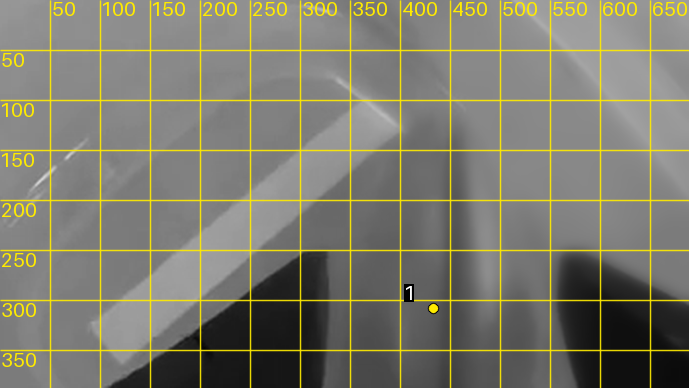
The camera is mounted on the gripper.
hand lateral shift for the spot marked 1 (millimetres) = left by 5
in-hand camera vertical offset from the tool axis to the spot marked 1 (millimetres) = down by 4
